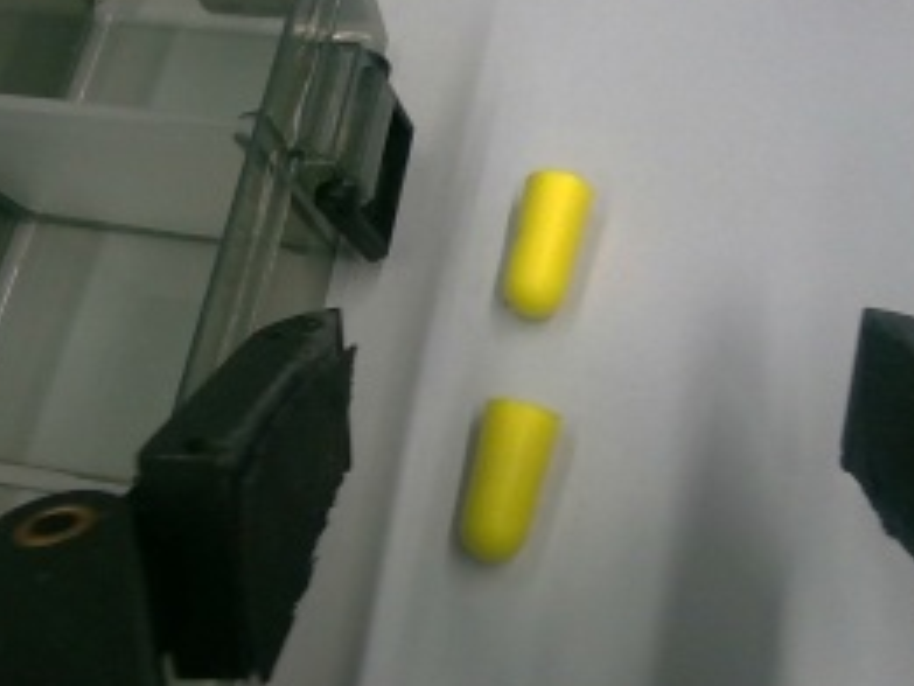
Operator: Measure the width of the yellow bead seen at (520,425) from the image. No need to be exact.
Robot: ~11 mm
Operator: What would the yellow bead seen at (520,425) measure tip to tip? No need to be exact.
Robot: ~25 mm
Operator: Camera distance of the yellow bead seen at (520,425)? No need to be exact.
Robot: ~119 mm
